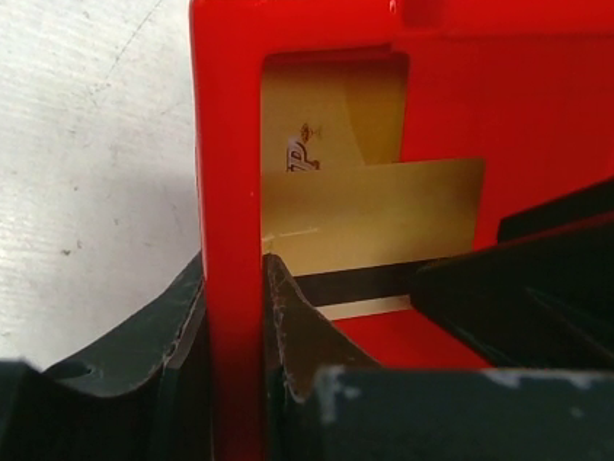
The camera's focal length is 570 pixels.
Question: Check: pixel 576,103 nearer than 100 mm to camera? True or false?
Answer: false

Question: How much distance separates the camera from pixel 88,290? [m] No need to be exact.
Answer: Roughly 0.24 m from the viewpoint.

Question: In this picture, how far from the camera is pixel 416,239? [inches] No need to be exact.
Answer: The camera is 7 in from pixel 416,239.

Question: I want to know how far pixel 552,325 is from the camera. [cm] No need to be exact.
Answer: Close to 14 cm.

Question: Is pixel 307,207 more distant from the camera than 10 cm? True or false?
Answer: true

